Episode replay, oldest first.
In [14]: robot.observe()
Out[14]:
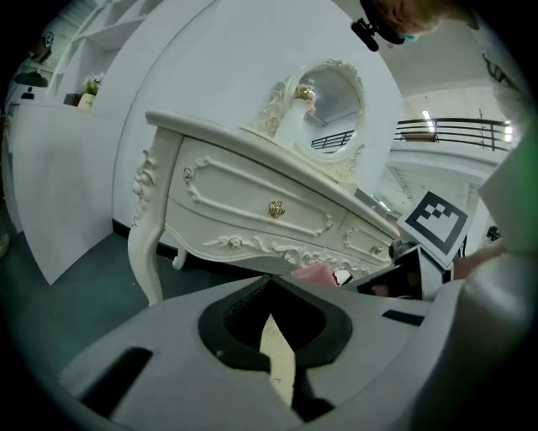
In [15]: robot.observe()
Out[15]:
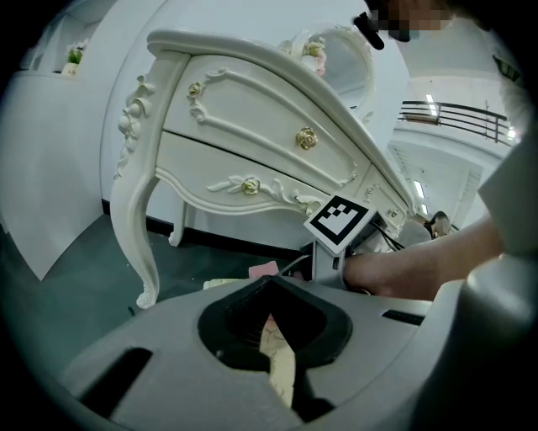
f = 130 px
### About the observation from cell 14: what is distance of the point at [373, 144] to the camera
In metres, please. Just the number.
0.659

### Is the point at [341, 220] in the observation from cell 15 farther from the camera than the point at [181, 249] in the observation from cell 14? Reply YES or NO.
NO

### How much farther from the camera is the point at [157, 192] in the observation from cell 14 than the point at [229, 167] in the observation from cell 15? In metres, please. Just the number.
0.033

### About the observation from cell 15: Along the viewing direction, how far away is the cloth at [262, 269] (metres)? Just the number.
0.219

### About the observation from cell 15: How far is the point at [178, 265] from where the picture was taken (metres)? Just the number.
0.549

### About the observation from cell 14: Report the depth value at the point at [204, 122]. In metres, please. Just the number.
0.158

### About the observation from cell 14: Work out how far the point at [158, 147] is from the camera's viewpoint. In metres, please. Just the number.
0.171

